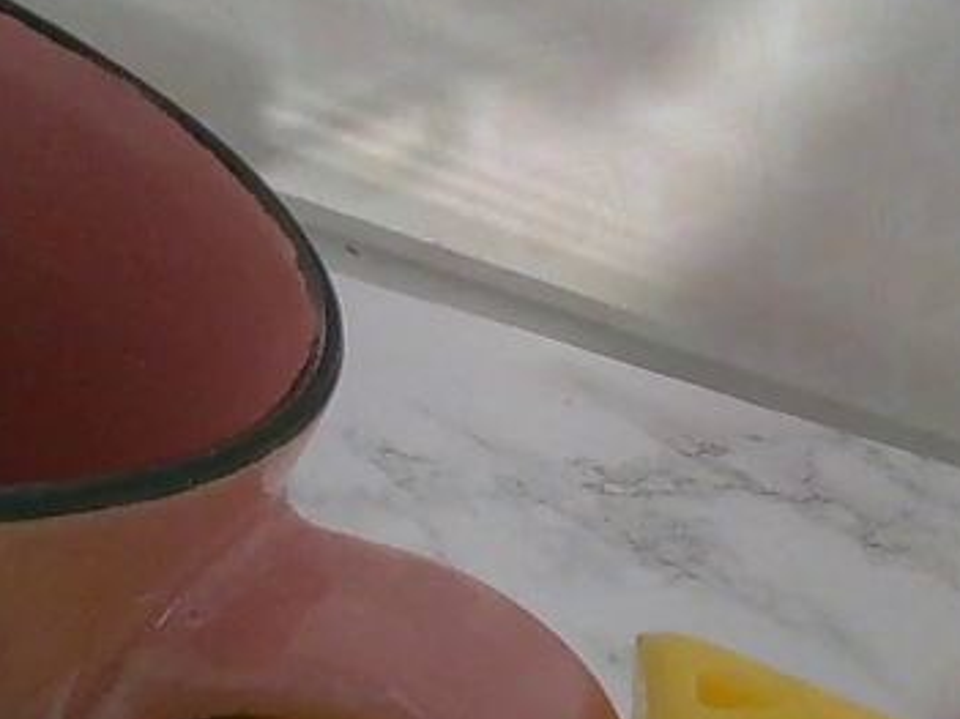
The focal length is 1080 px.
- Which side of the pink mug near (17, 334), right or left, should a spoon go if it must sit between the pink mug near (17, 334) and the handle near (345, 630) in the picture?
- Right
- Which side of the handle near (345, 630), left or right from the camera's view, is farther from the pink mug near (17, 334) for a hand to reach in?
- Right
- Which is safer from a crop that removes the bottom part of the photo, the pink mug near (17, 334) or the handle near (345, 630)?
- The pink mug
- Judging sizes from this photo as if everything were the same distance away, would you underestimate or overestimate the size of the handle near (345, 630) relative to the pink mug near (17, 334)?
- Overestimate
